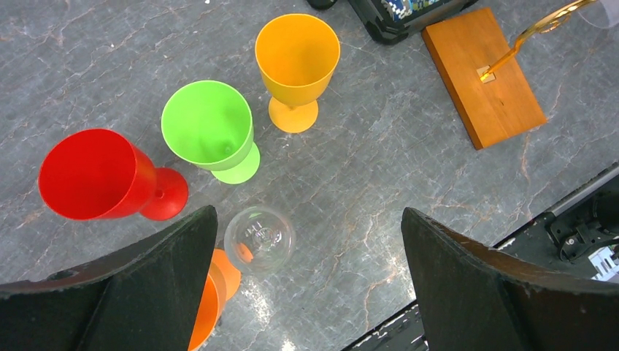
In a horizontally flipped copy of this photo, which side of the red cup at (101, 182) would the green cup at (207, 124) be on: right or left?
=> left
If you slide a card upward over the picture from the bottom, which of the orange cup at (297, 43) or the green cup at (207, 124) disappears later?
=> the orange cup
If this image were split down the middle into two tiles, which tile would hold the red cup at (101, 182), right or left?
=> left
